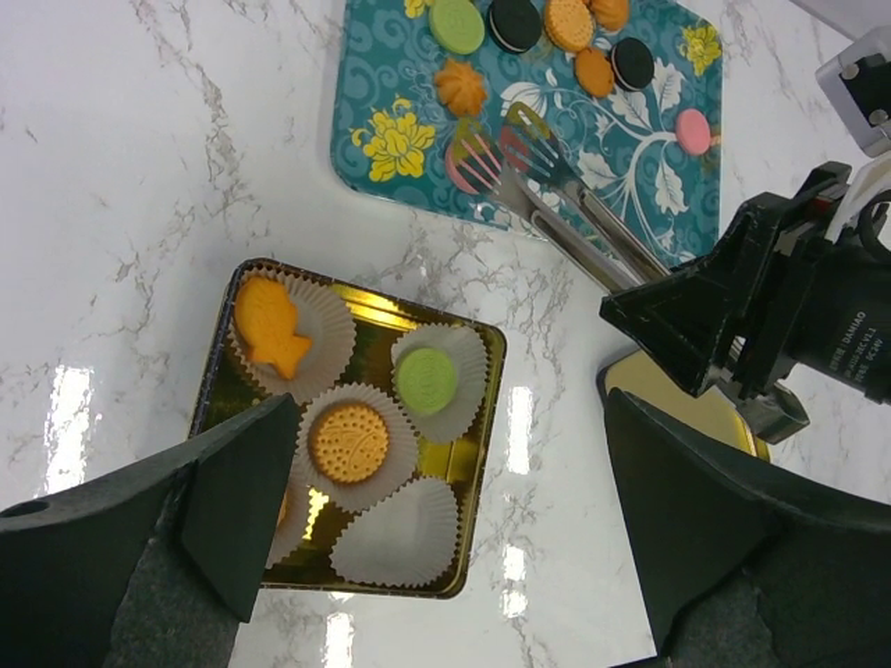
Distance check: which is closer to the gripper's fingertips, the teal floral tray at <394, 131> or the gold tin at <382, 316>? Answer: the gold tin
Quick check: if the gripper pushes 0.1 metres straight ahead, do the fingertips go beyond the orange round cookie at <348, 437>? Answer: yes
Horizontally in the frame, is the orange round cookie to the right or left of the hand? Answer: left
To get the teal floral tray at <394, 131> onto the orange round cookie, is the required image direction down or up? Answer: down
